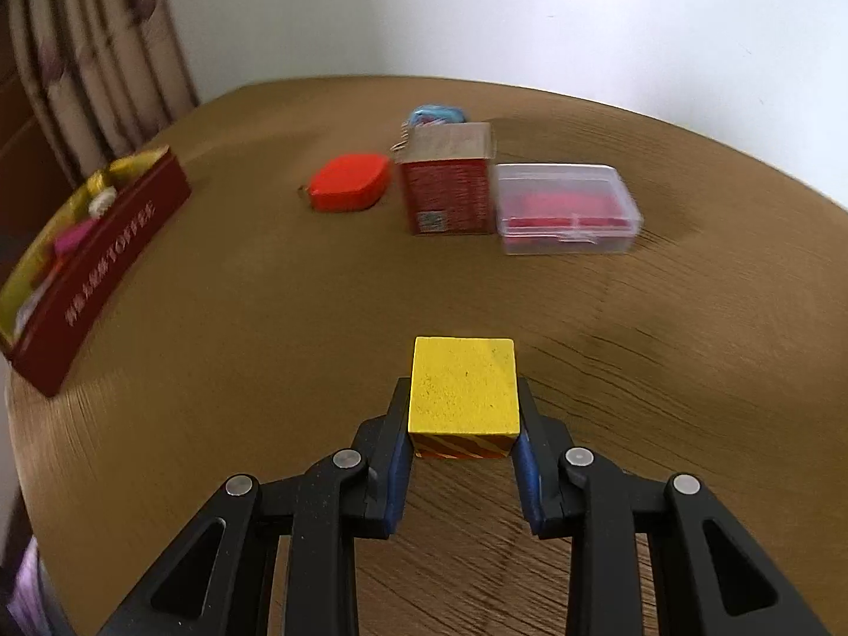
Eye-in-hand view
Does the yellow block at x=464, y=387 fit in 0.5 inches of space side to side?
No
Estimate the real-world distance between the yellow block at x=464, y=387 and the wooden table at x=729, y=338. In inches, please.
4.8 inches
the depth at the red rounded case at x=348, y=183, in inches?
7.6 inches
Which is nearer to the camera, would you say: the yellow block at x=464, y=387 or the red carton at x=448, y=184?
The yellow block
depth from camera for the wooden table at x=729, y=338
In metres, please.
0.131 metres
